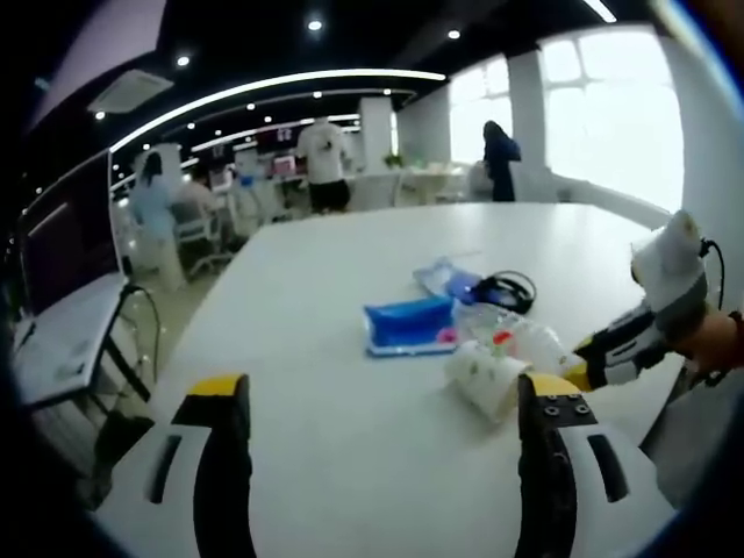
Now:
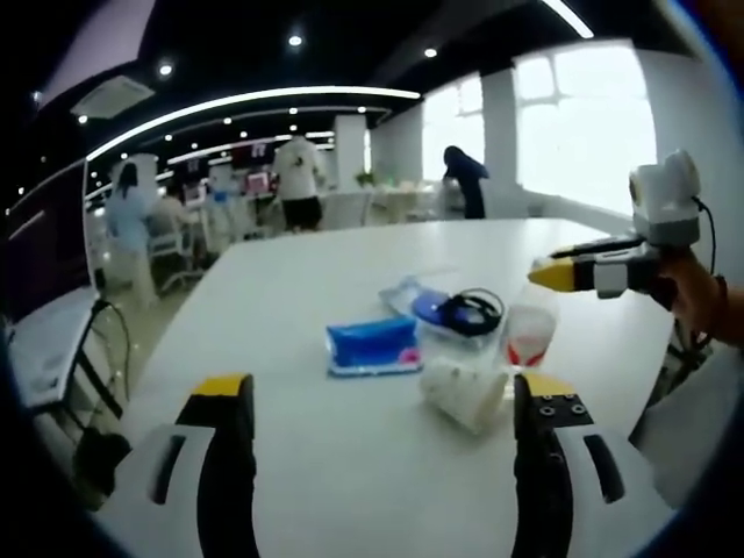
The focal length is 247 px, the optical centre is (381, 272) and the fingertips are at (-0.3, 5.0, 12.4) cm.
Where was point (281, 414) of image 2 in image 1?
[310, 396]
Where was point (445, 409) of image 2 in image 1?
[469, 397]
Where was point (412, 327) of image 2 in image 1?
[449, 307]
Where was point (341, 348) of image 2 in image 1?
[379, 327]
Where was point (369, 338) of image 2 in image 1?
[405, 318]
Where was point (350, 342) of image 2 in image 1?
[387, 322]
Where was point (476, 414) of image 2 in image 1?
[498, 403]
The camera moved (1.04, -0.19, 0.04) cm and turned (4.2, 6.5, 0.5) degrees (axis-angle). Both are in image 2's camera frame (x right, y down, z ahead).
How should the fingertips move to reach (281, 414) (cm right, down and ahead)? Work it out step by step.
Match in image 1: (310, 396)
Lens distortion: too large to triangulate
Depth: about 23.6 cm
Right of the camera: about -11.6 cm
Down from the camera: about 16.6 cm
Offset = (right, down, depth) - fingertips = (-11.6, 16.6, 23.6) - (-0.3, 5.0, 12.4) = (-11.3, 11.6, 11.2) cm
Would the fingertips close on that exact spot? no
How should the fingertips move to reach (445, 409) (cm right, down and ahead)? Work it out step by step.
Match in image 1: (469, 397)
Lens distortion: too large to triangulate
Depth: about 22.7 cm
Right of the camera: about 6.9 cm
Down from the camera: about 14.6 cm
Offset = (right, down, depth) - fingertips = (6.9, 14.6, 22.7) - (-0.3, 5.0, 12.4) = (7.2, 9.6, 10.3) cm
Would the fingertips close on that exact spot? no
